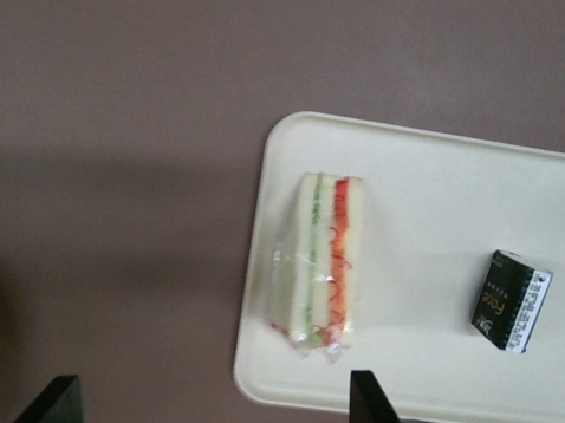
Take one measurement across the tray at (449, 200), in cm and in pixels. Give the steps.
Physical size ≈ 26.7 cm
Edge pixels: (432, 420), (473, 139)
Size in the image = √((473 - 432)² + (420 - 139)²) = 284 px
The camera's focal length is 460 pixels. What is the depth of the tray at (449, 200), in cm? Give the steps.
Depth = focal length × physical size / size in the image = 460 × 26.7 / 284 = 43.2 cm
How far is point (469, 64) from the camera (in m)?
0.37
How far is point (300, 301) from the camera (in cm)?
32.1
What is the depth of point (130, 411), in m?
0.43
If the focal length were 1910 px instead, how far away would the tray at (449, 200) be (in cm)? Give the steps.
Depth = focal length × physical size / size in the image = 1910 × 26.7 / 284 = 179.6 cm
